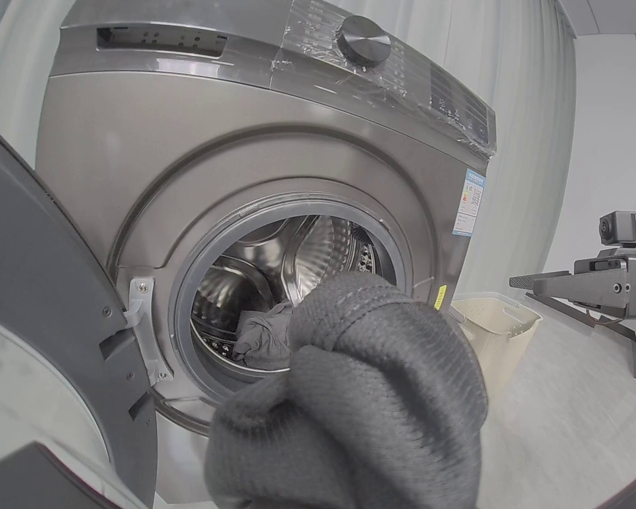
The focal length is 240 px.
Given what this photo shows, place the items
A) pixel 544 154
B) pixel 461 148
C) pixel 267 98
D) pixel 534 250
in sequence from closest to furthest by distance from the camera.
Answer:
pixel 267 98 < pixel 461 148 < pixel 544 154 < pixel 534 250

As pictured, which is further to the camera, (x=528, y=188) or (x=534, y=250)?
(x=534, y=250)

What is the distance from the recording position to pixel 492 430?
1.748ft

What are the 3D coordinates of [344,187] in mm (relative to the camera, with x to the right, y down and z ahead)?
(29, -75, 259)

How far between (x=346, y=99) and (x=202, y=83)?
0.439 feet

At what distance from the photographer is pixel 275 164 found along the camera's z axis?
0.728 feet

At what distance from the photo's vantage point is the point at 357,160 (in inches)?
9.78

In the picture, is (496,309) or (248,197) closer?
(248,197)

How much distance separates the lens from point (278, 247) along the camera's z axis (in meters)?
0.539

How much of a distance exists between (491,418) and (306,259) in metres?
0.827

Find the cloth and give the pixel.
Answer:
(374, 416)

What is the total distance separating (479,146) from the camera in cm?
29.6

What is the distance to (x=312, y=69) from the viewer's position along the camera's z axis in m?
0.188

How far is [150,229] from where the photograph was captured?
19.6 centimetres

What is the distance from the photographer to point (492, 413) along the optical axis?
0.596 metres

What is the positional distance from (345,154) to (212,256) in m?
0.170

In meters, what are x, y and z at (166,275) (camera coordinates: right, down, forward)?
(-0.148, 0.020, 0.215)

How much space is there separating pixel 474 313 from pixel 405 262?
73.6cm
